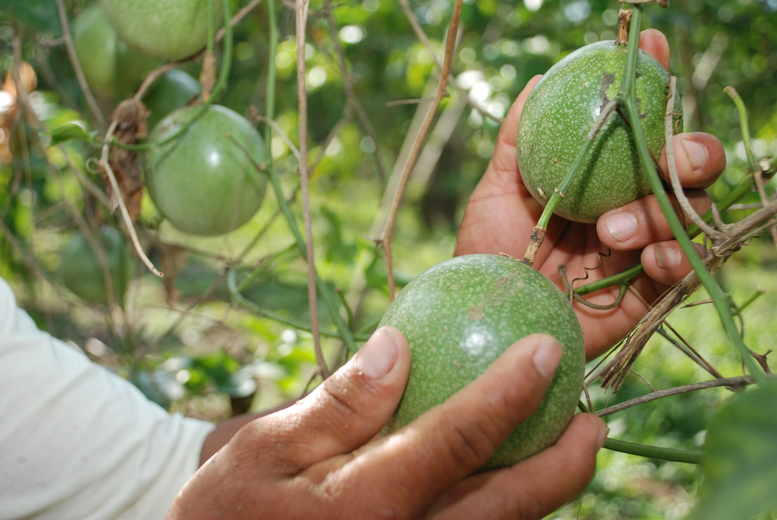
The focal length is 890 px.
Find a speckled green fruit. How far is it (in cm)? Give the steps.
Pixel: (479, 334)
Opposite edges: (411, 281), (572, 413)
Span in pixels = sqrt((572 - 411)^2 + (413 - 281)^2) = 208 px
True span: about 7.8 cm
Depth = focal length * true span / span in pixels = 890 * 7.8 / 208 = 33.4 cm
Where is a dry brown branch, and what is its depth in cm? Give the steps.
Pixel: (674, 169)
Opposite edges: (669, 77), (710, 239)
Span in pixels = sqrt((710 - 669)^2 + (239 - 77)^2) = 167 px
True span: about 6.5 cm
Depth = focal length * true span / span in pixels = 890 * 6.5 / 167 = 34.6 cm
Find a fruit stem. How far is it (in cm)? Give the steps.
Pixel: (666, 203)
Opposite edges: (632, 7), (756, 380)
Span in pixels = sqrt((756 - 632)^2 + (380 - 7)^2) = 393 px
True span: about 13.7 cm
Depth = focal length * true span / span in pixels = 890 * 13.7 / 393 = 31.0 cm
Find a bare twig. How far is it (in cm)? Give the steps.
Pixel: (676, 391)
Opposite edges: (596, 411), (750, 377)
Span in pixels = sqrt((750 - 596)^2 + (411 - 377)^2) = 158 px
True span: about 6.1 cm
Depth = focal length * true span / span in pixels = 890 * 6.1 / 158 = 34.4 cm
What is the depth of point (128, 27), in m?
0.480
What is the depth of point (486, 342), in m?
0.324
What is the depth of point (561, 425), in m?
0.336
